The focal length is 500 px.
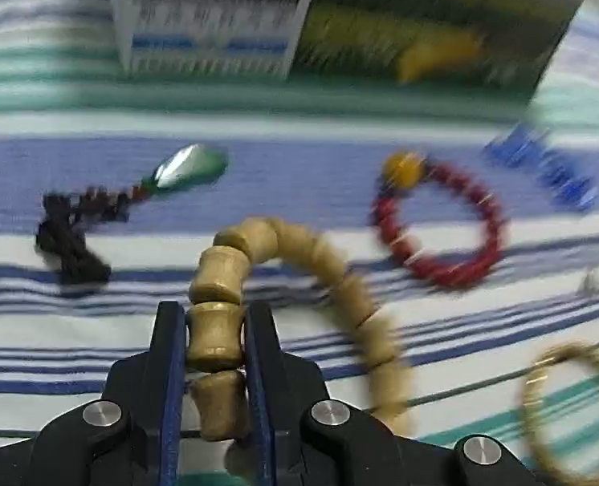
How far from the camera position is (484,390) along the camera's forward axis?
7.11 inches

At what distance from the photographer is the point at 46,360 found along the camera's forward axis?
0.463 ft

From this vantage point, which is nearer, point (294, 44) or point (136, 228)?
point (136, 228)

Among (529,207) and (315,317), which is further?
(529,207)

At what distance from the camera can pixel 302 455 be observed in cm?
7.6

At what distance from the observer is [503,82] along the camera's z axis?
29.4cm

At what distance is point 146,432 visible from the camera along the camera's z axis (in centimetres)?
7.4

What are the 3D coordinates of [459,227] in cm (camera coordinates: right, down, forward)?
(7.6, -0.6, 22.7)

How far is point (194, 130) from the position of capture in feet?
0.709

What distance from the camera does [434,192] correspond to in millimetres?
236

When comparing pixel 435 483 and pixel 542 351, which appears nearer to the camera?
pixel 435 483

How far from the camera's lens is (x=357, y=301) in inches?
6.61

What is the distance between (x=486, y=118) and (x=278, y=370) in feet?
0.813

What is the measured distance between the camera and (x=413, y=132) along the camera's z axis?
258 mm

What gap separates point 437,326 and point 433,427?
0.041 m

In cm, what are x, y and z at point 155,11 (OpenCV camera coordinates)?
(-6.3, -10.4, 19.9)

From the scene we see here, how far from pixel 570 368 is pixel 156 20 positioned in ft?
0.812

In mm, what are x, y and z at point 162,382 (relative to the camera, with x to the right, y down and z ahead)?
(-25, 26, 87)

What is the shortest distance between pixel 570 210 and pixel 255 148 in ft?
0.612

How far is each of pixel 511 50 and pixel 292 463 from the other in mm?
283

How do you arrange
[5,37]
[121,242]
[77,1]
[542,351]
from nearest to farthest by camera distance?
[121,242], [542,351], [5,37], [77,1]

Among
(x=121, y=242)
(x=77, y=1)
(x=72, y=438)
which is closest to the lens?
(x=72, y=438)

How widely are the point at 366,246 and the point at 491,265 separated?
63mm
